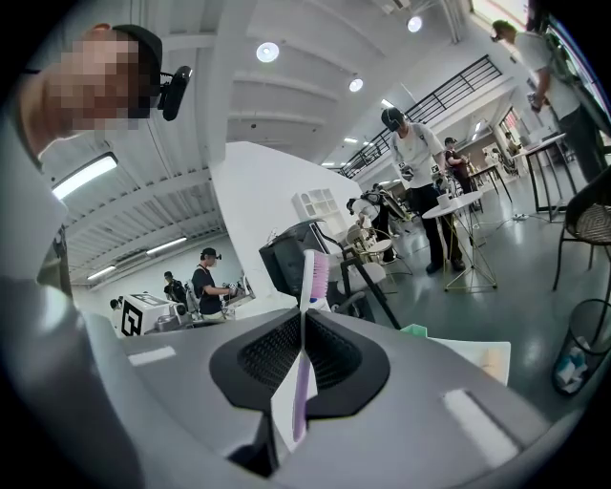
depth at the point at column 365, row 117 = 4.8 metres.
depth at the point at column 318, row 110 = 4.6 metres.
depth at the point at column 342, row 231 = 3.1 metres.
depth at the point at column 379, row 285 = 1.6 metres.
